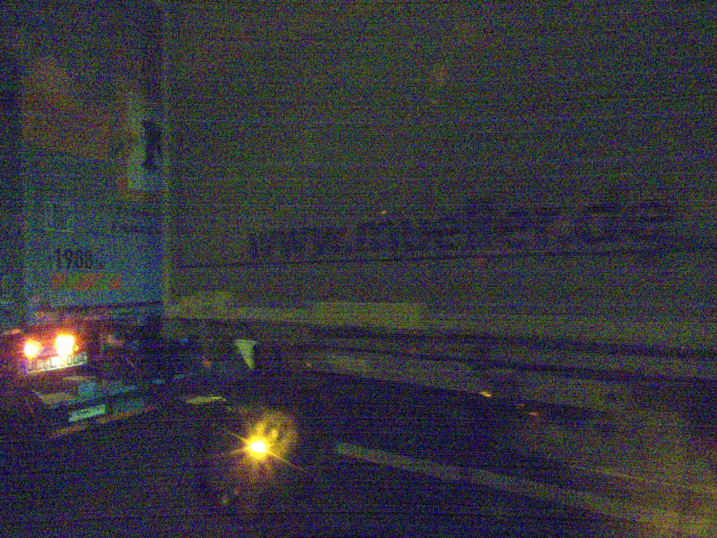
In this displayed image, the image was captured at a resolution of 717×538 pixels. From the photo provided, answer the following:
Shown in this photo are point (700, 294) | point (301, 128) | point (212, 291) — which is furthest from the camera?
point (212, 291)

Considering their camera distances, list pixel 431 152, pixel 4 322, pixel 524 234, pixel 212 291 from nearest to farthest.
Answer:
pixel 524 234, pixel 431 152, pixel 212 291, pixel 4 322

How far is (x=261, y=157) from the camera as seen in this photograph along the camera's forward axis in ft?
6.67

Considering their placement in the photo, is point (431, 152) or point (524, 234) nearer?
point (524, 234)

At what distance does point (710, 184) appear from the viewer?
1.17 m

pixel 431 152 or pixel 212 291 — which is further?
pixel 212 291

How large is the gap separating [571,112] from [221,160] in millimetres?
1528

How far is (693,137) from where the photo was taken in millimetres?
1180

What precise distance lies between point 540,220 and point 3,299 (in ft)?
12.2

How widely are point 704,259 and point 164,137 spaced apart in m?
2.27

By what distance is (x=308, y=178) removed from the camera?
1.80 m

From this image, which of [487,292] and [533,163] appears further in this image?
[487,292]

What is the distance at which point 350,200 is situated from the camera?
1641 millimetres

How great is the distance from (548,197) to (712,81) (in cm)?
44

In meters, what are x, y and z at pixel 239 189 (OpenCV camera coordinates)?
(-0.57, -0.36, 2.07)

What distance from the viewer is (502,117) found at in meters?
1.40

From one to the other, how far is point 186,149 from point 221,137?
13.3 inches

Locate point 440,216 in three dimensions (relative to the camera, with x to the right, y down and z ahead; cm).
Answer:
(27, -17, 149)

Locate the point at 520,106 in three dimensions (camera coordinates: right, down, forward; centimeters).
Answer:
(49, -48, 139)

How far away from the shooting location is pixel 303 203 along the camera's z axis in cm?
193

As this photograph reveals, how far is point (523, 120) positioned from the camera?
1.38 metres

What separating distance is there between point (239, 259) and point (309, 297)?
44 cm

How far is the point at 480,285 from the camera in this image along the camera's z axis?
1.49m
